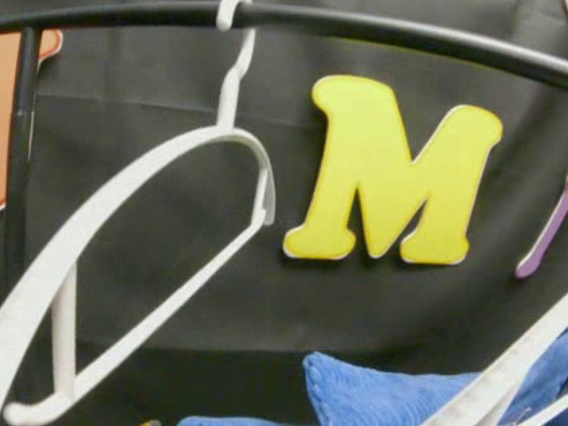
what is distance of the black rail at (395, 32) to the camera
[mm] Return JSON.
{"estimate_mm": 178}

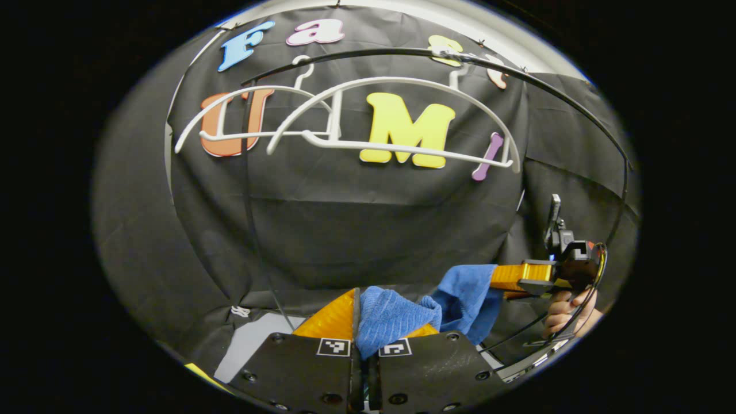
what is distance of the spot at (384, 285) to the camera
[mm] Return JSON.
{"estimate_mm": 833}

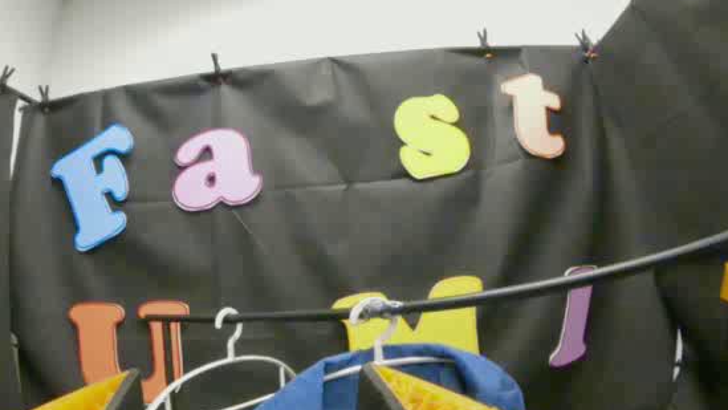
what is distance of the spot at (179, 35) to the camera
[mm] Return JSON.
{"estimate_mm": 1697}

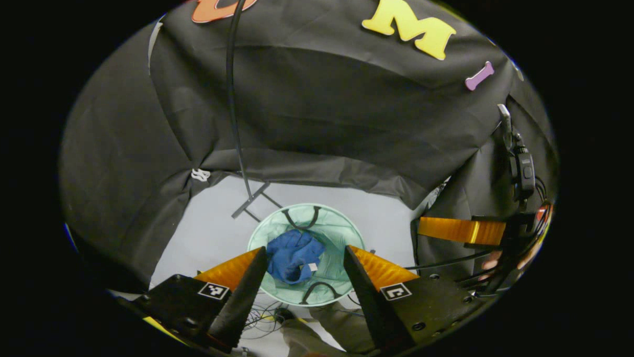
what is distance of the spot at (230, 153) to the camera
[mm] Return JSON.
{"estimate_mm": 776}

